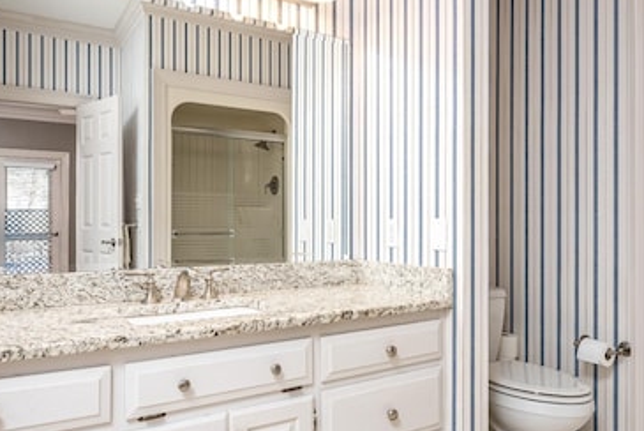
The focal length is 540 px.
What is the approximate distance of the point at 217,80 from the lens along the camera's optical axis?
2.15 meters

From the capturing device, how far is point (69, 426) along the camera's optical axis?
128cm

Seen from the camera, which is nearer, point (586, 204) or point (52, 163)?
point (52, 163)

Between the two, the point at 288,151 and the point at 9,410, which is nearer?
the point at 9,410

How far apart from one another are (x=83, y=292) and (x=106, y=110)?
2.04ft

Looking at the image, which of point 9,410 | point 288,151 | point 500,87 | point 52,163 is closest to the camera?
point 9,410

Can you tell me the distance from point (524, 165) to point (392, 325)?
141cm

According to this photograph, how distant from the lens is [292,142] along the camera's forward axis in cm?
232

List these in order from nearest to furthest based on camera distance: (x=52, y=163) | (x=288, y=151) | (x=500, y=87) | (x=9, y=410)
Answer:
(x=9, y=410), (x=52, y=163), (x=288, y=151), (x=500, y=87)

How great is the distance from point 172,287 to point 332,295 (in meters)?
0.59

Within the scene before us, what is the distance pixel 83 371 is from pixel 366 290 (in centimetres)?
116

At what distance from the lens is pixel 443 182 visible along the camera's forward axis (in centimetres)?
197

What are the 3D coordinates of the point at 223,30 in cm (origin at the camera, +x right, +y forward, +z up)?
(-39, 215, 72)

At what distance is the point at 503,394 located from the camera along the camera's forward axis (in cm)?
217

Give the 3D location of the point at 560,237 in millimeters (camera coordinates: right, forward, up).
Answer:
(1146, 2607, -106)

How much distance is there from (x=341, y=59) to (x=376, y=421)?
1.53 m

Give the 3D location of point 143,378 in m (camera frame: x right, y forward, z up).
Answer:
(-0.45, 1.37, -0.41)

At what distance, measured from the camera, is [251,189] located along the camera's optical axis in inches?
87.2

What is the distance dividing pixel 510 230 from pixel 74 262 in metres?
2.11

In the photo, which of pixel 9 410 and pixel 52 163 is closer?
pixel 9 410

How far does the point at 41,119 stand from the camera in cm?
179

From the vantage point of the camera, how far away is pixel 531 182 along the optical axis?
2756 millimetres

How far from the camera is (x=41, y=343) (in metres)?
1.23
